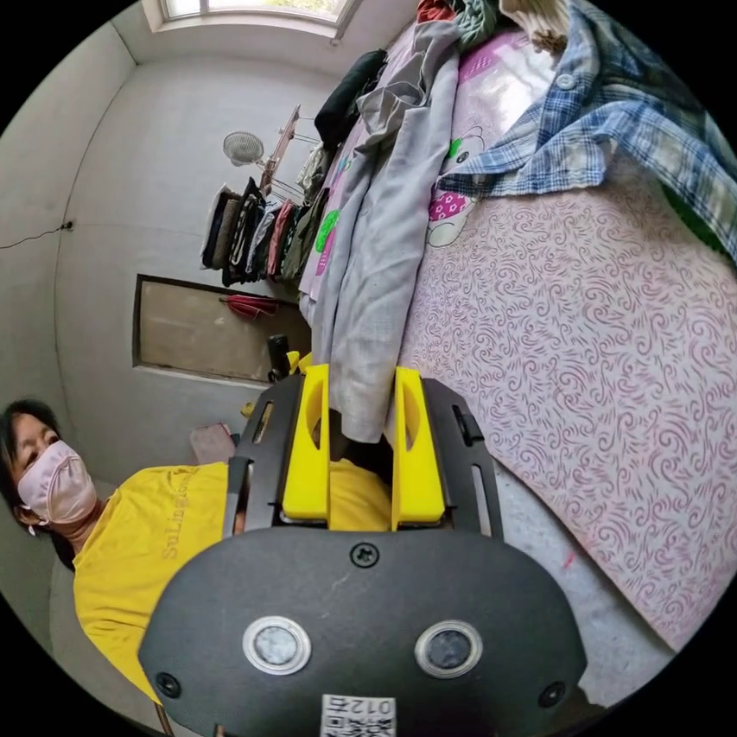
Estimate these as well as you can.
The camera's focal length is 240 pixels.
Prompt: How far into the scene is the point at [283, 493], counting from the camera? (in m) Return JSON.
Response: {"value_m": 0.062}

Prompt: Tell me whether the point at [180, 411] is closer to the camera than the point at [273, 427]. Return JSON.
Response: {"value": false}

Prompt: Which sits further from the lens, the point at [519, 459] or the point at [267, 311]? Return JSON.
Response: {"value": "point at [267, 311]"}

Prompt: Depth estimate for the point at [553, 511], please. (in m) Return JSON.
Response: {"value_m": 0.071}

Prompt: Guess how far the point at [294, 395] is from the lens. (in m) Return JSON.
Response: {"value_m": 0.094}

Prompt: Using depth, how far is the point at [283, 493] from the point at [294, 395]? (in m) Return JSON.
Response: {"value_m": 0.041}

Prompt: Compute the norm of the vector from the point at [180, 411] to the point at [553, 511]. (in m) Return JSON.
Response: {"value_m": 2.607}

